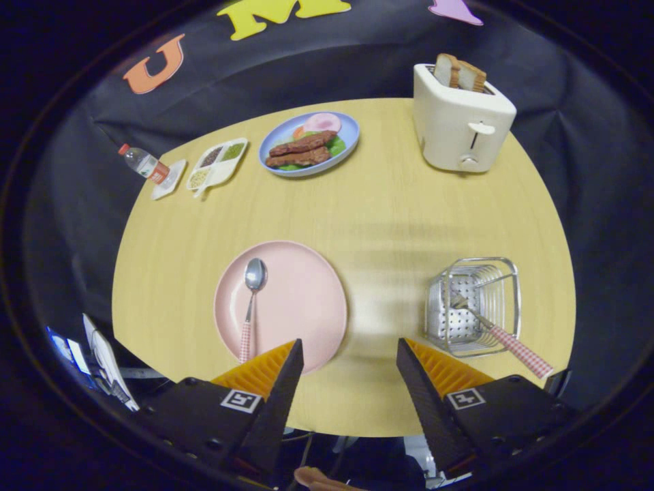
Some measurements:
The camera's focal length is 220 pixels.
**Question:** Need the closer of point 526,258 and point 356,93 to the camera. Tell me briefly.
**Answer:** Point 526,258, I think.

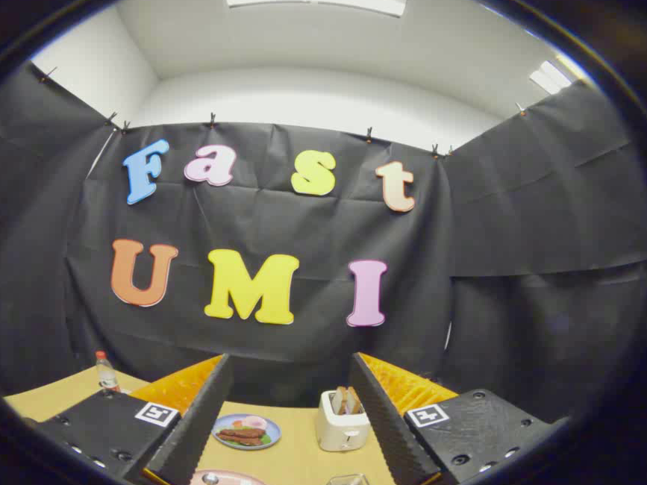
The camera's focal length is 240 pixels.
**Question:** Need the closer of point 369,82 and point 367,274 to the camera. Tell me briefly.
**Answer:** Point 367,274, I think.

